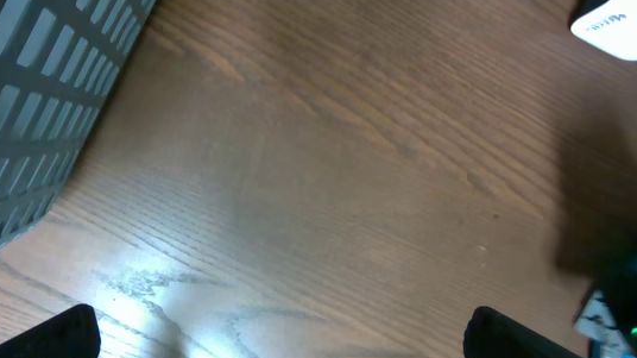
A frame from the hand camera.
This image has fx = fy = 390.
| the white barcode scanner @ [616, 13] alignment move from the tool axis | 12.1 inches to the right and 2.5 inches up. |
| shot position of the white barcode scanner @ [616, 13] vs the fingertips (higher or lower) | Higher. |
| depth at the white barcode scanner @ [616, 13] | 13.7 inches. |
